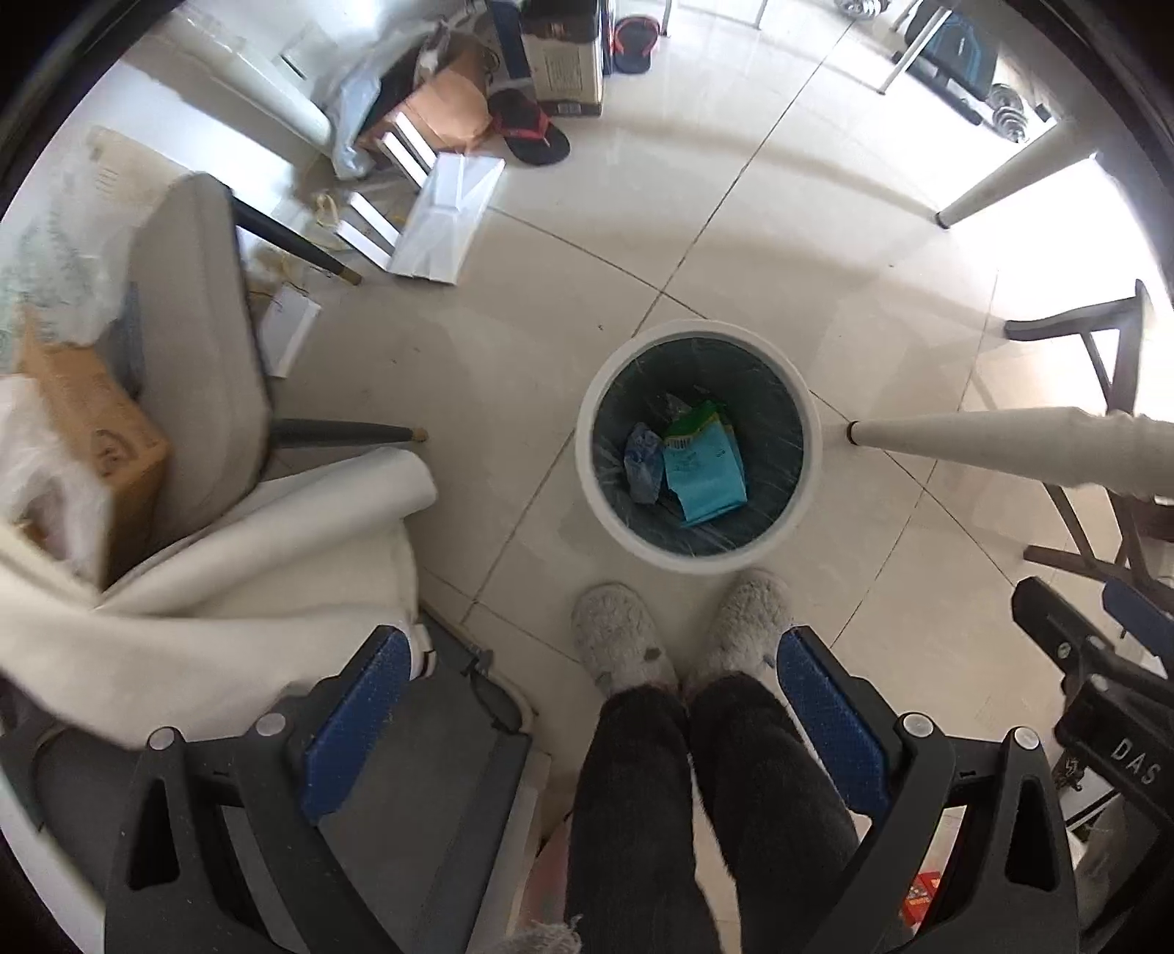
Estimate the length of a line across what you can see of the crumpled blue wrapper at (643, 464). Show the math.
Real size ≈ 11.2 cm
Edges: (641, 422), (645, 504)
Size in the image = √((645 − 641)² + (504 − 422)²) = 82 px
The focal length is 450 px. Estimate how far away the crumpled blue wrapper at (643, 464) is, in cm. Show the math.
Distance from the camera = focal length × real size ÷ size in the image = 450 × 11.2 ÷ 82 = 61.5 cm
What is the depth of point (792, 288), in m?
0.649
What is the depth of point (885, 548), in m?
0.686
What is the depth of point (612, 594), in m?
0.682
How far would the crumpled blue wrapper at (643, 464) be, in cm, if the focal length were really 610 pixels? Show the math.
Distance from the camera = focal length × real size ÷ size in the image = 610 × 11.2 ÷ 82 = 83.3 cm
